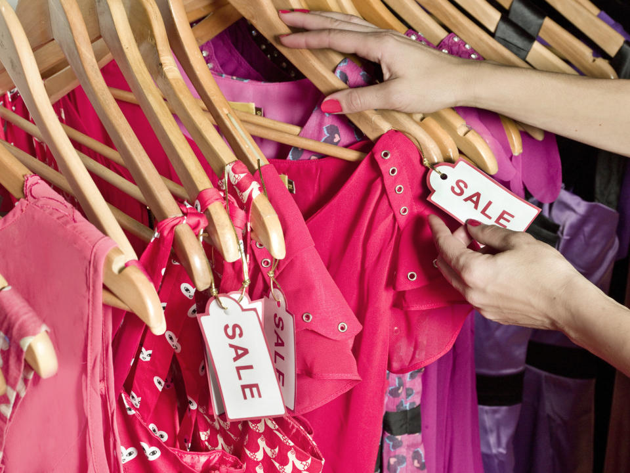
<question>Judging from the image, how far is the spot at 377,286 from the sale tag at 239,360 (centimetres)?</question>
<answer>13.5 centimeters</answer>
<question>Find the distance between the spot at 58,270 and the spot at 526,255. In centimetres, please.</question>
<answer>31.9 centimeters</answer>
<question>depth from camera for the sale tag at 239,360
In centimetres, please.</question>
<answer>55.0 centimeters</answer>
